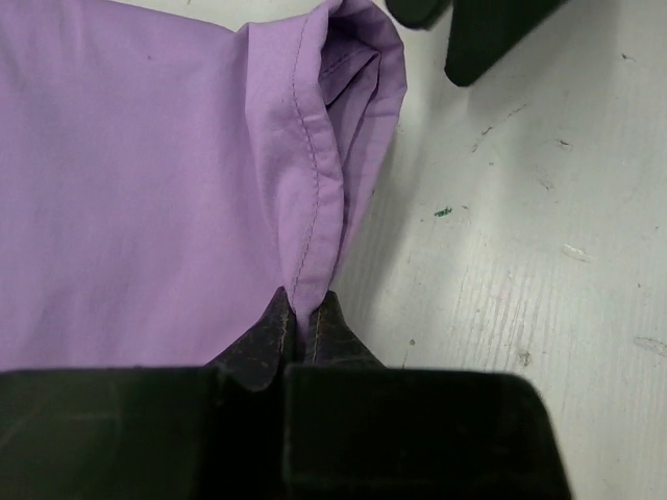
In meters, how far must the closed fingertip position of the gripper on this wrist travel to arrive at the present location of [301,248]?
0.03

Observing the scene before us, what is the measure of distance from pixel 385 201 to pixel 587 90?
0.11 meters

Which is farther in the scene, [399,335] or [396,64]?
[399,335]

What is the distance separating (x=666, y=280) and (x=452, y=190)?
9.7cm

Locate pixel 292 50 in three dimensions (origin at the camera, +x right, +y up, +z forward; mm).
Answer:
(-12, 71, 141)

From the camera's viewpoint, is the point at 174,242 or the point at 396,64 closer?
the point at 396,64

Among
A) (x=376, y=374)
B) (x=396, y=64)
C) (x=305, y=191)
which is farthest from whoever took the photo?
(x=396, y=64)

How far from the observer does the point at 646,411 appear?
165 millimetres

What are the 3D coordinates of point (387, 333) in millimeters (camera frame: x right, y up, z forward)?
(28, -36, 184)

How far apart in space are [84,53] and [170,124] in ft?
0.19

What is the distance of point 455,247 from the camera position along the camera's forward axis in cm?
18.6

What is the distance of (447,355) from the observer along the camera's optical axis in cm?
17.9

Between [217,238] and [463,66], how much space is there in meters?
0.13

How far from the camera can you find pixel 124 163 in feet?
0.61

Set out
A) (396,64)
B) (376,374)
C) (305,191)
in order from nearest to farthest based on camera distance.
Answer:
1. (376,374)
2. (305,191)
3. (396,64)

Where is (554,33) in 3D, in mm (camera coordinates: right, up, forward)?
(111, 106, 196)

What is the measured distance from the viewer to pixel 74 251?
0.18m

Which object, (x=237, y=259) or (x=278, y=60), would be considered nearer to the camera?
(x=278, y=60)

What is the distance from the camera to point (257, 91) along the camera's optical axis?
0.492 ft

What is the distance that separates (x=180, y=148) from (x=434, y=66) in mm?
129

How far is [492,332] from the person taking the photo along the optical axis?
0.585 ft

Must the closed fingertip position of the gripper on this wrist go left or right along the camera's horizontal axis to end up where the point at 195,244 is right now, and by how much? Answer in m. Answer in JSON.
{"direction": "left", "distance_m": 0.051}

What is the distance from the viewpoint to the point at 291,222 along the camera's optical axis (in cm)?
13.6

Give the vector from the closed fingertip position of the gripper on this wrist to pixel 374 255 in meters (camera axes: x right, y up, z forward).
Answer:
(0.028, 0.016, 0.041)

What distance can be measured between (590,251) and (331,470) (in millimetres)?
189

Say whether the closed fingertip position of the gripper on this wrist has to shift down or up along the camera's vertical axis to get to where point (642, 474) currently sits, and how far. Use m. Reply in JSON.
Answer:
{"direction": "down", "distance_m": 0.071}

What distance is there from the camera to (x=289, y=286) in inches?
4.99
